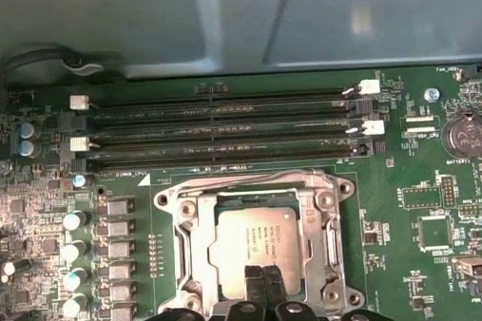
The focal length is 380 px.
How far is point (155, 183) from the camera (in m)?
0.194
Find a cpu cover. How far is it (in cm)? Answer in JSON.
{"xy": [181, 225], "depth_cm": 18.8}
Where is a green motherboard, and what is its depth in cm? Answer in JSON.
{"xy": [426, 230], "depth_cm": 19.4}
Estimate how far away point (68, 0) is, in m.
0.122
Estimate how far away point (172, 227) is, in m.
0.191
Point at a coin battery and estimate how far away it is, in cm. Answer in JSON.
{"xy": [464, 134], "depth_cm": 19.4}
